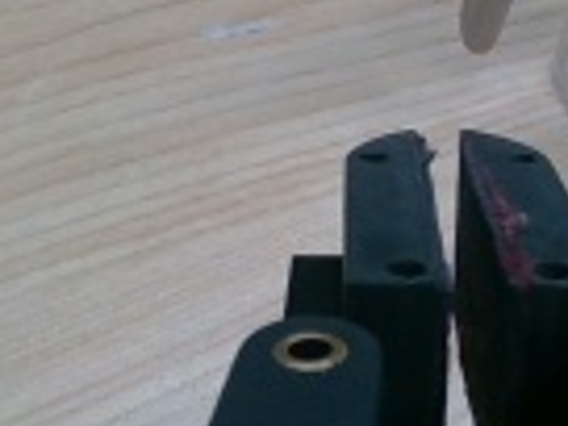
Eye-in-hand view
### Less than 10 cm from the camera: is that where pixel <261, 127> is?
no

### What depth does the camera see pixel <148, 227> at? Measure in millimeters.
roughly 186 mm

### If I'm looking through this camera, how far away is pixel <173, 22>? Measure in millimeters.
roughly 238 mm

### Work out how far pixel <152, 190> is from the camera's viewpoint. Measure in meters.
roughly 0.194 m

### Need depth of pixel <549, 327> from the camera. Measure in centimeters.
roughly 7.6 cm

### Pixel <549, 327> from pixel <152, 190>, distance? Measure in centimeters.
roughly 12.9 cm

